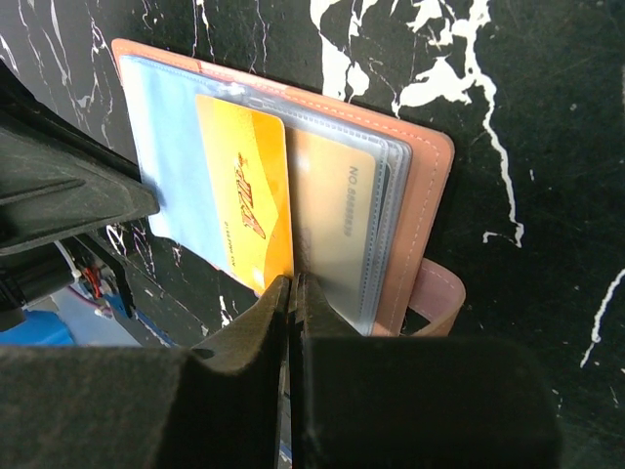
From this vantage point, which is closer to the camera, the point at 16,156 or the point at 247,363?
the point at 247,363

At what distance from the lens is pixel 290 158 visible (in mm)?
129

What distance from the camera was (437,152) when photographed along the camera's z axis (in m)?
0.101

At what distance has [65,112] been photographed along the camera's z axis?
26.1cm

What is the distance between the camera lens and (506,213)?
3.97 inches

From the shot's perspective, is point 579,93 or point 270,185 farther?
point 270,185

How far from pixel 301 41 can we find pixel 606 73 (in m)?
0.080

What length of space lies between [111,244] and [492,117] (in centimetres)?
31.8

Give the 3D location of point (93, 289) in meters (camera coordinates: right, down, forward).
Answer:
(-0.234, 0.055, 0.406)

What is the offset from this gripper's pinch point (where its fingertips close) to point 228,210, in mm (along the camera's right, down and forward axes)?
(-29, -29, 17)

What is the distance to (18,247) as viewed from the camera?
179mm

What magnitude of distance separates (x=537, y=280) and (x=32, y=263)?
407mm

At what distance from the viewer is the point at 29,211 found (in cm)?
18.2

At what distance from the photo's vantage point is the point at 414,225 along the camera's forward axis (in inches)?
4.46

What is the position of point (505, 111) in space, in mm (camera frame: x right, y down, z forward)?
(46, -30, 90)

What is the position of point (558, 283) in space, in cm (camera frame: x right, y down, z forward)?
(6.4, 1.2, 10.0)

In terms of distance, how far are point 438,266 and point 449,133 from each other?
42 mm

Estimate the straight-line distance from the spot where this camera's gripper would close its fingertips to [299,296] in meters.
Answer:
0.027

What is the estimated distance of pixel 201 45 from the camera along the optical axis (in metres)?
0.146

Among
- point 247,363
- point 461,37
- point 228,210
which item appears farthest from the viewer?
point 228,210

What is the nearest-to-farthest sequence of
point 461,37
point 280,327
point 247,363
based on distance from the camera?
point 247,363 < point 461,37 < point 280,327

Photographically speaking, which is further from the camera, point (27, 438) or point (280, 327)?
point (280, 327)

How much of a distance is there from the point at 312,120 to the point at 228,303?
0.143 metres

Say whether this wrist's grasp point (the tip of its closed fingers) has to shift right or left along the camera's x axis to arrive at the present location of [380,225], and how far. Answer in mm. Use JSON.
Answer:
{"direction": "right", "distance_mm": 28}

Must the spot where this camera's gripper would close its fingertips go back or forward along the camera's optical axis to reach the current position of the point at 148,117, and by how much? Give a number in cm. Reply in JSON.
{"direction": "forward", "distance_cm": 2.2}

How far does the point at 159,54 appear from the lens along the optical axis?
0.517 ft

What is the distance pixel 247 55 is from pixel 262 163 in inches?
1.50
